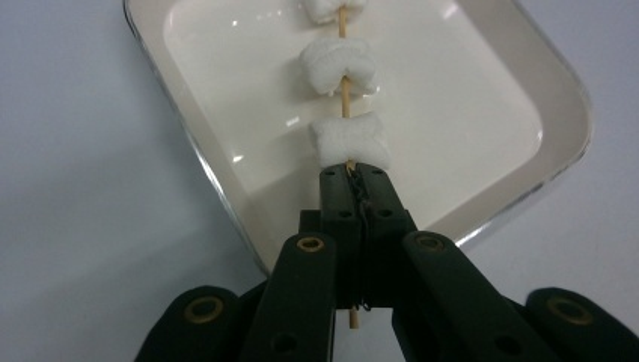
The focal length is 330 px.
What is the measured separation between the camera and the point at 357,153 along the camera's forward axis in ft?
0.317

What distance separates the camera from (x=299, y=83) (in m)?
0.137

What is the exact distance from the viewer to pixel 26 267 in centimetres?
10.6

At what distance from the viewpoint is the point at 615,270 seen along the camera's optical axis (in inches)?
5.36

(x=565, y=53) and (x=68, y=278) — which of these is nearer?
(x=68, y=278)

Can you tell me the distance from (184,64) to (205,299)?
105 mm

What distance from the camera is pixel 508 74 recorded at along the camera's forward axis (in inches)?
6.03

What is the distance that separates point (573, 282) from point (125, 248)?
172 millimetres

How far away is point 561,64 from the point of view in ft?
0.453

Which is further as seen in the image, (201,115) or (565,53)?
(565,53)

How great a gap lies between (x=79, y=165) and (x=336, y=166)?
9.4 centimetres

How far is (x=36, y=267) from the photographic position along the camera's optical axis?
0.106 m

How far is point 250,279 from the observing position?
11.4cm

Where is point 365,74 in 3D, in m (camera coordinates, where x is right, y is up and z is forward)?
(0.015, 0.035, 0.106)

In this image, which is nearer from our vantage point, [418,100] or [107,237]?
[107,237]

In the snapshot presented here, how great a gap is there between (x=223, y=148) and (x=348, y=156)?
0.053 m

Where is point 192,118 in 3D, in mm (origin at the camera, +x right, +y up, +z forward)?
(-46, 23, 118)

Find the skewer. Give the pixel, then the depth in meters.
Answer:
(345,83), 0.110 meters
